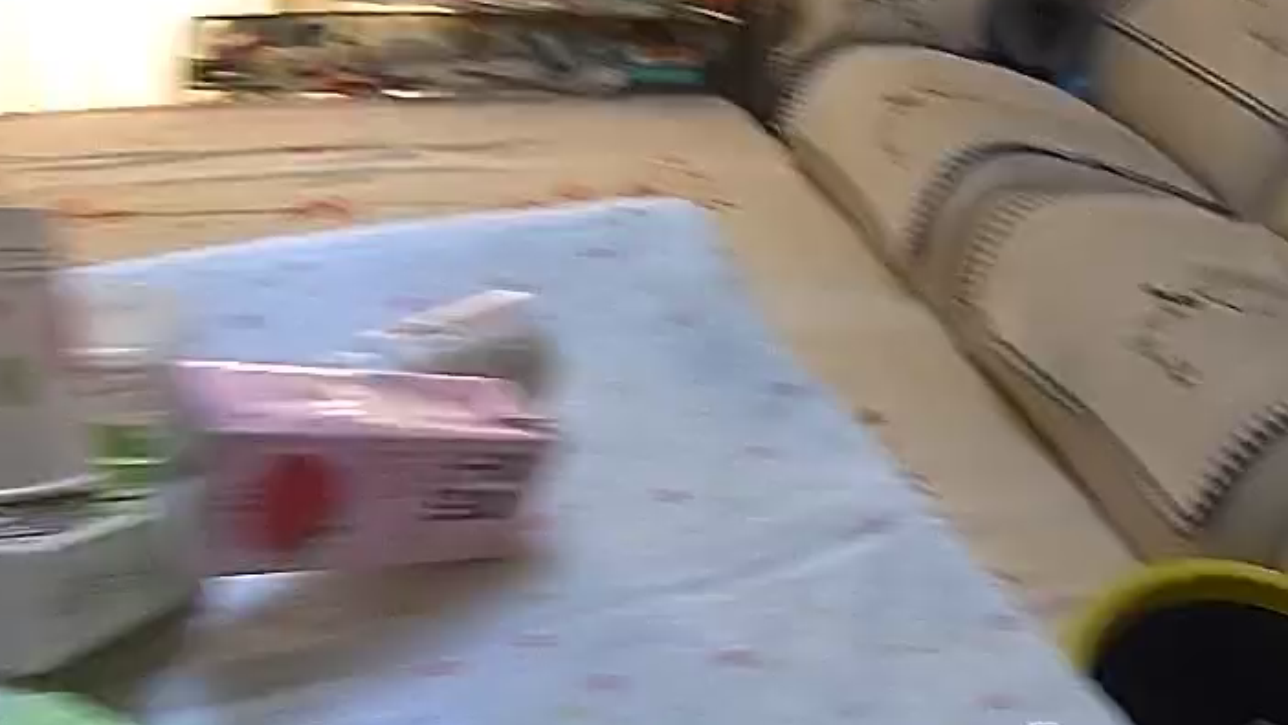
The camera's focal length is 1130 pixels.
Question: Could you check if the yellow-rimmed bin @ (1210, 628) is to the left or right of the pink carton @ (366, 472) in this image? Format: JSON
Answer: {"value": "right"}

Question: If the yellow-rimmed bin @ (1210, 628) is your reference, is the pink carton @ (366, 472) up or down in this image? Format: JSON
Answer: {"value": "up"}

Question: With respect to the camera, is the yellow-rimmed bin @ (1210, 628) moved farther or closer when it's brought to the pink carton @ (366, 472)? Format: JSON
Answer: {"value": "closer"}

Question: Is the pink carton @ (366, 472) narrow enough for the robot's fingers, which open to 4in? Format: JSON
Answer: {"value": true}

